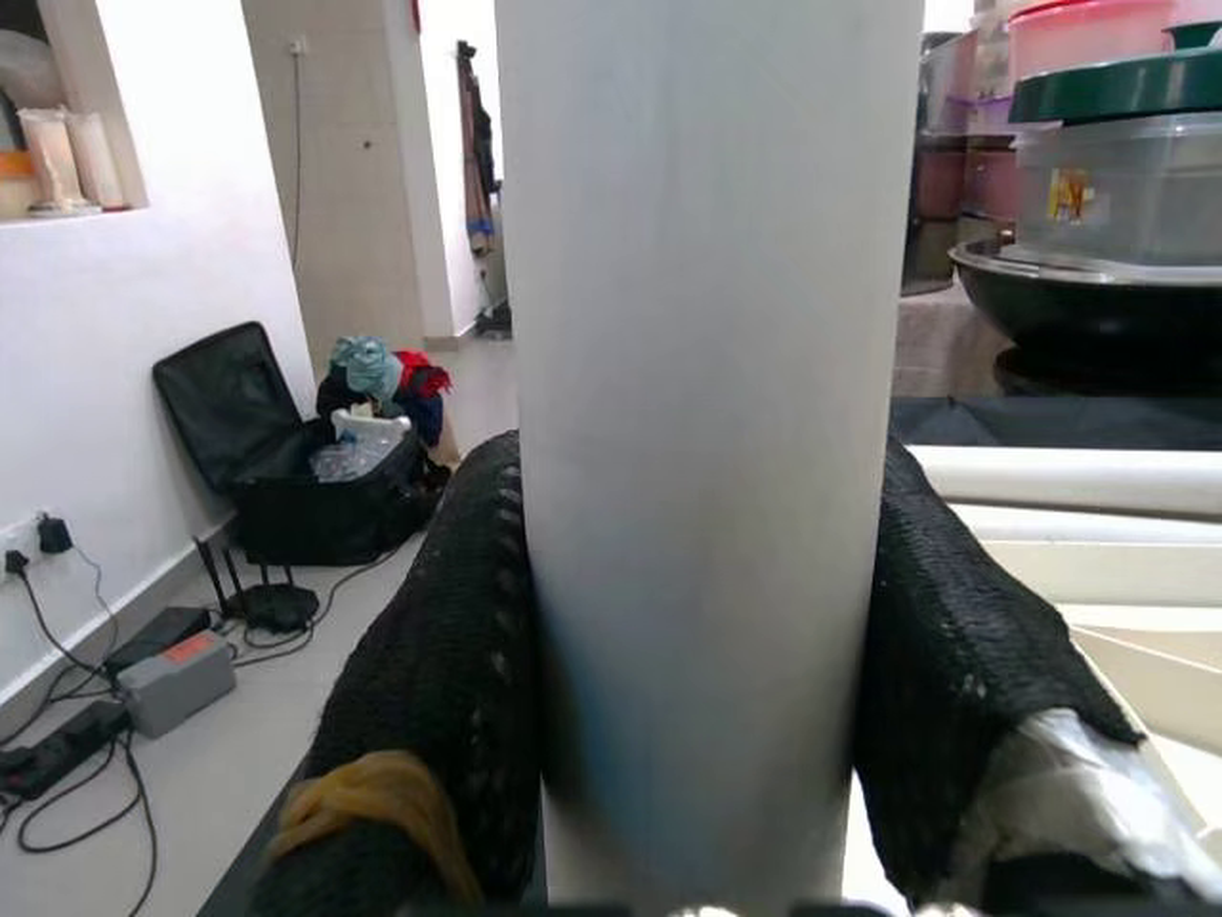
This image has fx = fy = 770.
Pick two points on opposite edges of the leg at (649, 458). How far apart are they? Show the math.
Actual size ≈ 3.0 cm
Opposite edges: (524, 458), (883, 458)
Size in the image = 883 - 524 = 359 px
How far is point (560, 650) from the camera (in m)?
0.07
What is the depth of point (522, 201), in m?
0.06
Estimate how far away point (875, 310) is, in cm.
6.0
